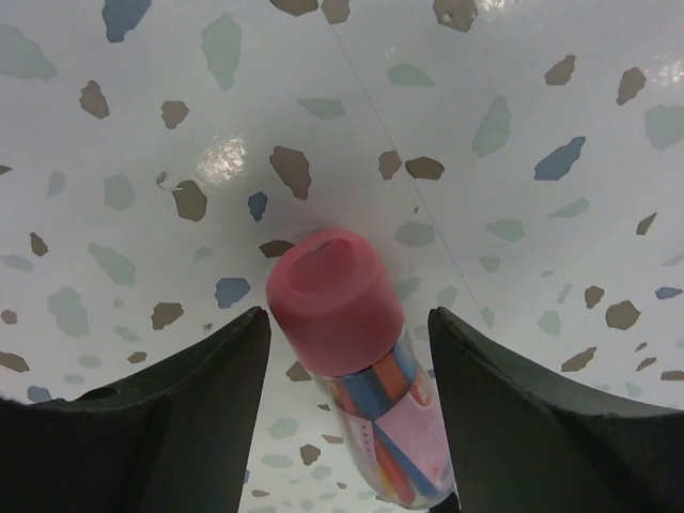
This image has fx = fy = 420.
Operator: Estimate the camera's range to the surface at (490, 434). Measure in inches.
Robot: 3.3
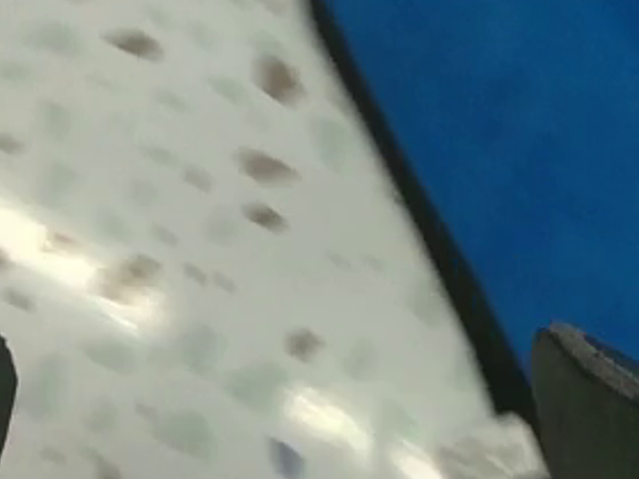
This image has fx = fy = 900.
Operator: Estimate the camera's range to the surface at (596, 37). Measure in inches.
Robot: 14.4
